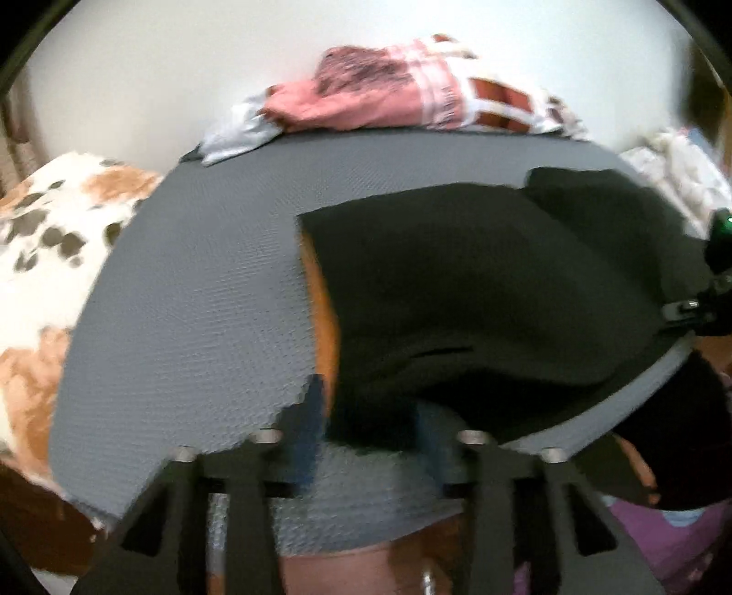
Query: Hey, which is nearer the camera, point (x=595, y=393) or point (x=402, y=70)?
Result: Should be point (x=595, y=393).
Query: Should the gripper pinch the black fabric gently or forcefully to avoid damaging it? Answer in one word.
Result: Gently
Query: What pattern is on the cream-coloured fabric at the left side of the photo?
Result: Orange-brown and dark blotches
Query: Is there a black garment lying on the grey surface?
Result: Yes, there is.
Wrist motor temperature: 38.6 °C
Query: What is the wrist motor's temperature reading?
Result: 38.6 °C
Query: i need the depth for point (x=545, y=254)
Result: Depth: 16.7 centimeters.
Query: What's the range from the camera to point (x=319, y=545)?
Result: That's 9.8 centimeters.
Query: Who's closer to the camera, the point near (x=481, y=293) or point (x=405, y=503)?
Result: Point (x=405, y=503), by the look of it.
